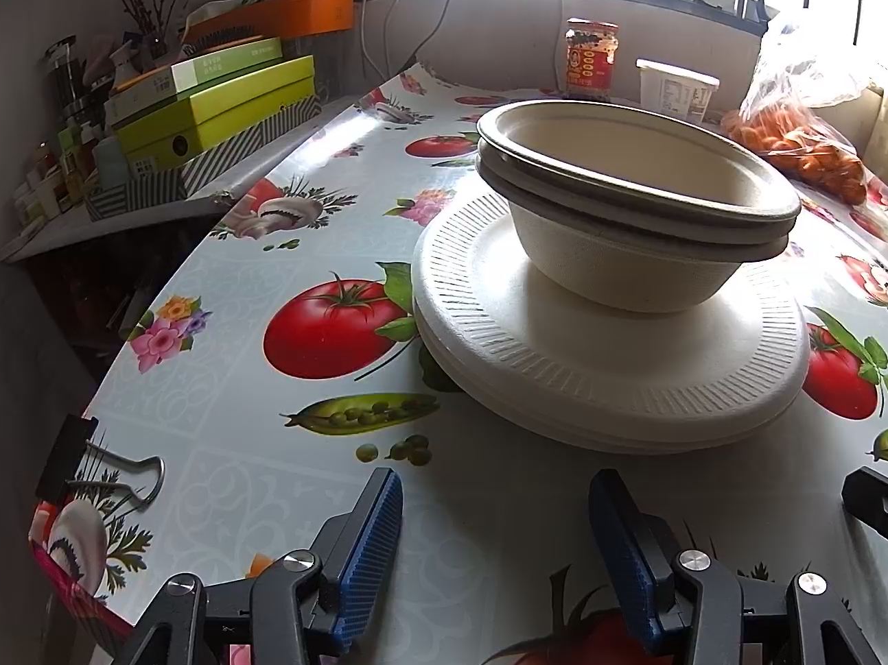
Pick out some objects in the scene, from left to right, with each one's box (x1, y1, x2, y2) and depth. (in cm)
- yellow-green box: [117, 56, 315, 173], 30.6 cm
- white paper plate: [412, 194, 808, 453], 13.4 cm
- white paper bowl: [478, 101, 799, 223], 18.7 cm
- white paper bowl: [509, 202, 742, 313], 13.6 cm
- glass jar: [565, 18, 619, 101], 39.2 cm
- white plastic container: [637, 58, 719, 123], 42.1 cm

